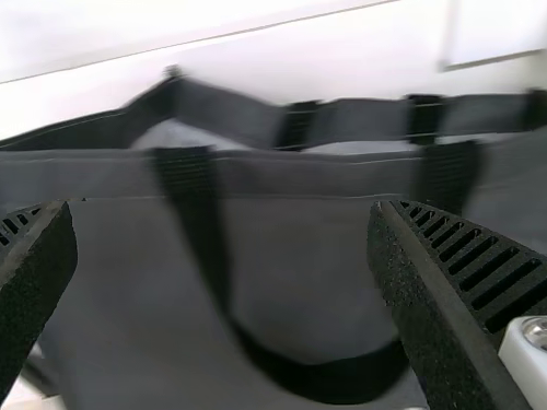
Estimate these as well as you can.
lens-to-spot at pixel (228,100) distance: 301 millimeters
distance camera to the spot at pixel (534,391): 59 millimeters
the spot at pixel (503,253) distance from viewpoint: 86 millimeters
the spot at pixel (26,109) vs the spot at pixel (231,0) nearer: the spot at pixel (26,109)
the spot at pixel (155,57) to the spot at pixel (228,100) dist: 57 millimeters
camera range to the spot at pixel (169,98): 295 millimeters
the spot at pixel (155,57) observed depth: 278 millimeters
